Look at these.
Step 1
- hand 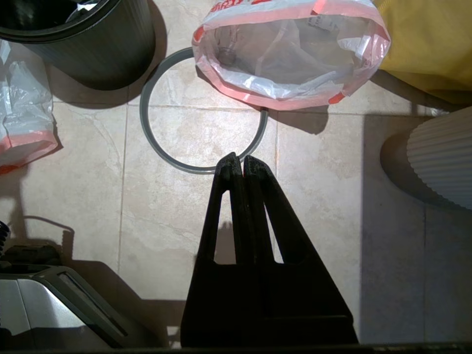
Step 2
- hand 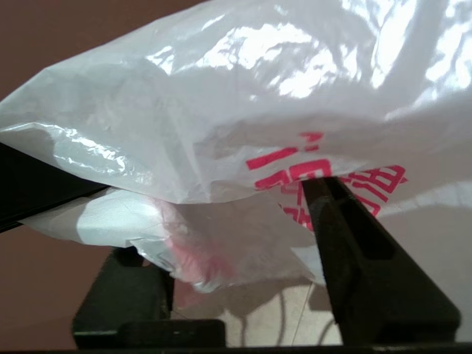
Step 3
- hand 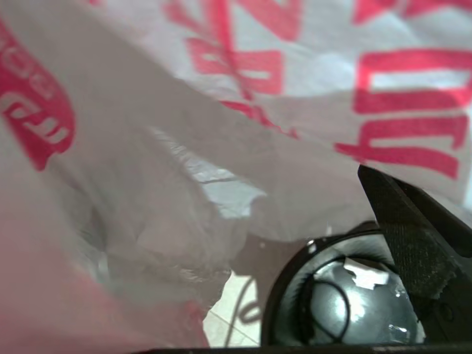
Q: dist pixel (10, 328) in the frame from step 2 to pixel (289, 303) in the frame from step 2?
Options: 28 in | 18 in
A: 18 in
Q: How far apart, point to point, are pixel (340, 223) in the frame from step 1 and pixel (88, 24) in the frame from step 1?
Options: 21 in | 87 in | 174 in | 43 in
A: 21 in
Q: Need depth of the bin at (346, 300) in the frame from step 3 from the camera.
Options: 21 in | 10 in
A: 21 in
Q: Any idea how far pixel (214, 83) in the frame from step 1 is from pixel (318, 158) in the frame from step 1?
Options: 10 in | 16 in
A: 10 in
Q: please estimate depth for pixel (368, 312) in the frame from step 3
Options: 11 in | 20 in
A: 20 in
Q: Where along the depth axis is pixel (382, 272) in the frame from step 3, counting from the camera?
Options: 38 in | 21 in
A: 21 in
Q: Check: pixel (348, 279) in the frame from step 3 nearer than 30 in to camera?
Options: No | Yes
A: Yes
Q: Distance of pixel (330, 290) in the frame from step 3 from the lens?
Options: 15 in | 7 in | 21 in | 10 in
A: 21 in
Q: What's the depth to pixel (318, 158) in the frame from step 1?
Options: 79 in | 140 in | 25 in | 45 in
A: 25 in
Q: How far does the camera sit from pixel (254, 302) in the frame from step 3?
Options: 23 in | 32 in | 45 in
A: 23 in
